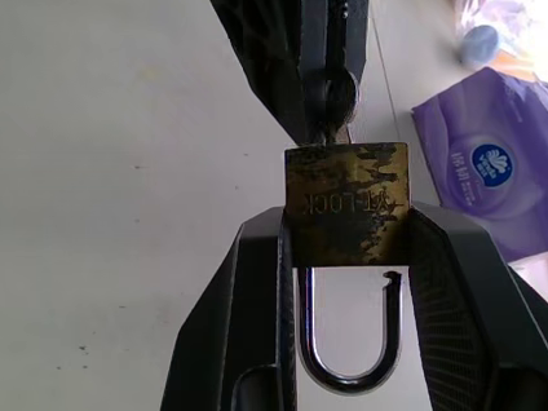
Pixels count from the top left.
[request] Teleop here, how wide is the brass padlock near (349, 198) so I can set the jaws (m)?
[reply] 0.023 m.
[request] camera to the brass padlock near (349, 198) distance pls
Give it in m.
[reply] 0.095 m.
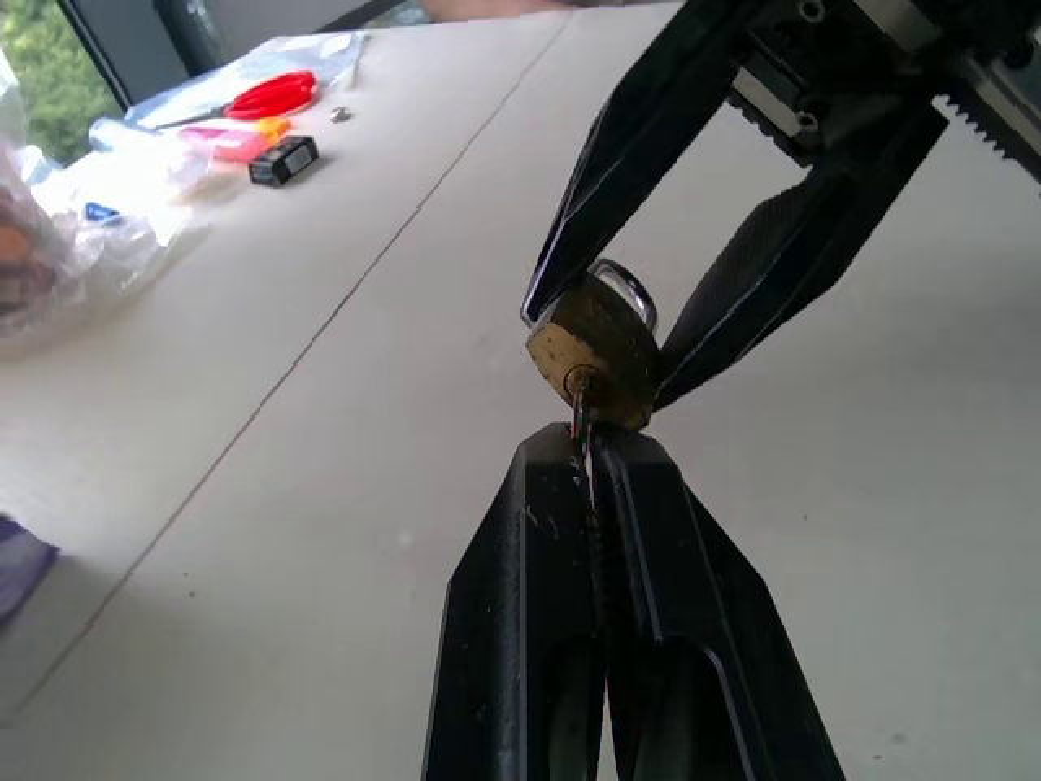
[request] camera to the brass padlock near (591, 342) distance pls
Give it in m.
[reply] 0.098 m.
